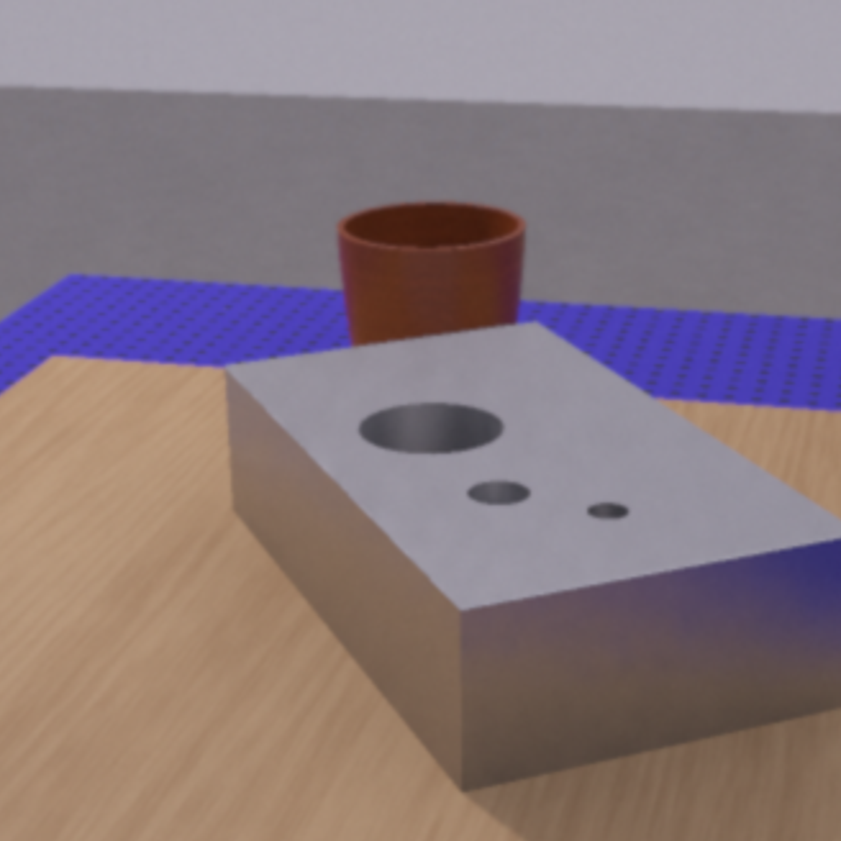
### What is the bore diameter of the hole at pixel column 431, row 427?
5cm

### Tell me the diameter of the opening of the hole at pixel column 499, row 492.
2cm

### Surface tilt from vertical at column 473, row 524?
90 degrees

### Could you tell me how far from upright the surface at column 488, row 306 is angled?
6 degrees

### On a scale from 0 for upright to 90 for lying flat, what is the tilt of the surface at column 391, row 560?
1 degree

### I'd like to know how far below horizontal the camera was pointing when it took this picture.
20 degrees

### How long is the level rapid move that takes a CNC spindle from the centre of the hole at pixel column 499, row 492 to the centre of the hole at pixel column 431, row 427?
6cm

